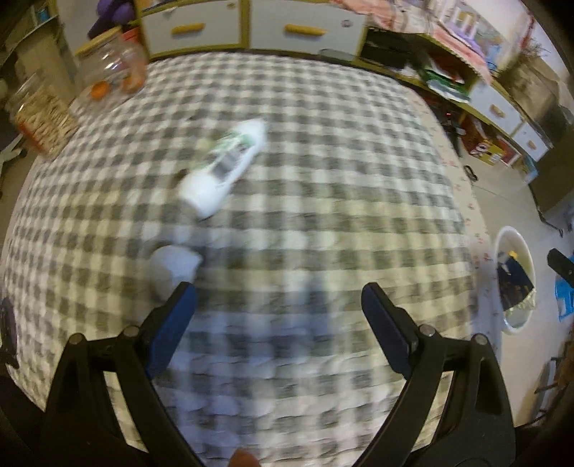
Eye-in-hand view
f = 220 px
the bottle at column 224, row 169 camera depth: 0.163 meters
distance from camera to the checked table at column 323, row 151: 0.220 meters
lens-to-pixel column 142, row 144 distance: 0.205 meters
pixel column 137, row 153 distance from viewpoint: 0.200 meters
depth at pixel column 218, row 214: 0.182 meters
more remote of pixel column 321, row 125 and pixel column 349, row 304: pixel column 321, row 125
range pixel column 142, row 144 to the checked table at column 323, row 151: 0.203 meters
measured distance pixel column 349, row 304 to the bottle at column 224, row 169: 0.143 meters
